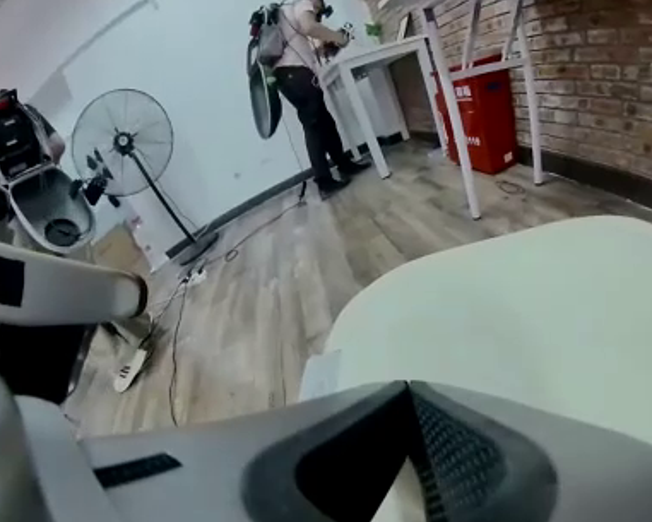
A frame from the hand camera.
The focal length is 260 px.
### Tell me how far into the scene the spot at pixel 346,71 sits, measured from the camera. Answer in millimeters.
1240

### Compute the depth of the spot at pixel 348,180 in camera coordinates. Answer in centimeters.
180.9

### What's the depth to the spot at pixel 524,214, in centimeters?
68.7

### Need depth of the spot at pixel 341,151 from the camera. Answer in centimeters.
186.9

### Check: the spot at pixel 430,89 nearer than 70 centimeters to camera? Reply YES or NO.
NO

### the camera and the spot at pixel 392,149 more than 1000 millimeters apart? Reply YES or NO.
YES

